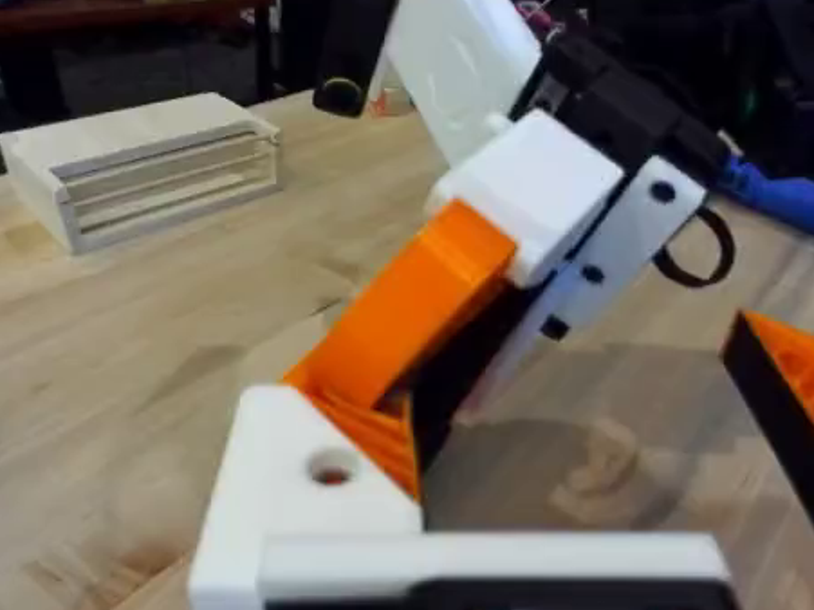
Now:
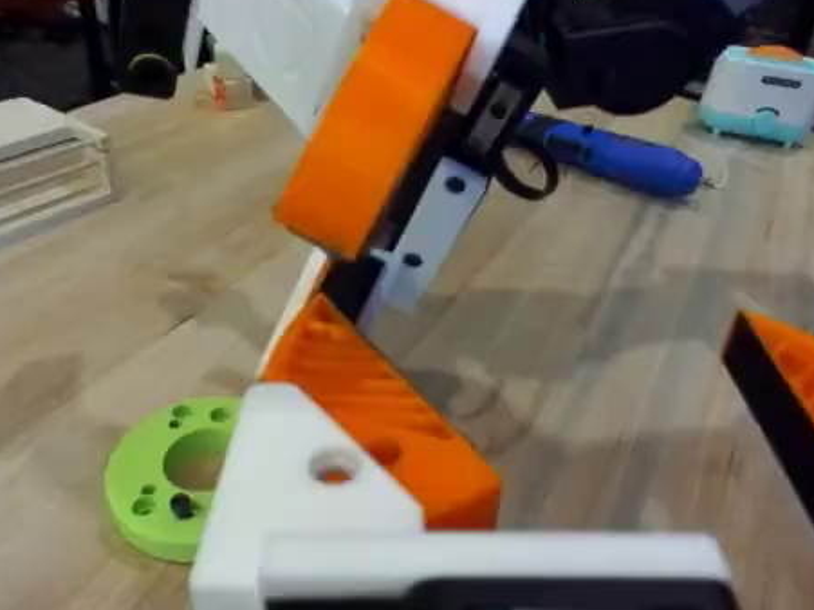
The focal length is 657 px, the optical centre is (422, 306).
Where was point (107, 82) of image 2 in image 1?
[270, 84]
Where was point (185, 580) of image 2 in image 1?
hidden
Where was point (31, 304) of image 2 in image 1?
[202, 274]
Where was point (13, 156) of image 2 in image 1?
[200, 143]
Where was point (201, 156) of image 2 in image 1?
[357, 156]
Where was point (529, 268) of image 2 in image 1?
[666, 293]
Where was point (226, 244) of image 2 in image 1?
[372, 239]
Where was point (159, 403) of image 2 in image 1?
hidden
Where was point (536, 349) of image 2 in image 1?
[666, 374]
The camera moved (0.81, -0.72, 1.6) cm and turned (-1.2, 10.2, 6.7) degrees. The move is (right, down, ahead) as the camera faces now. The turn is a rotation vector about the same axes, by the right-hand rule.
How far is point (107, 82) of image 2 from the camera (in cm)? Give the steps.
In image 1: (270, 84)
Lens distortion: small
Without the rotation = (270, 84) rotated by (1.2, -10.2, -6.7) degrees = (110, 82)
Disparity in x = 110 - 107 = 3 px, too small to triangulate
Estimated depth ≈ 261.9 cm
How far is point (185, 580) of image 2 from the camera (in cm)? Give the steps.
In image 1: hidden, so can't triangulate
Estimated depth ≈ 28.9 cm
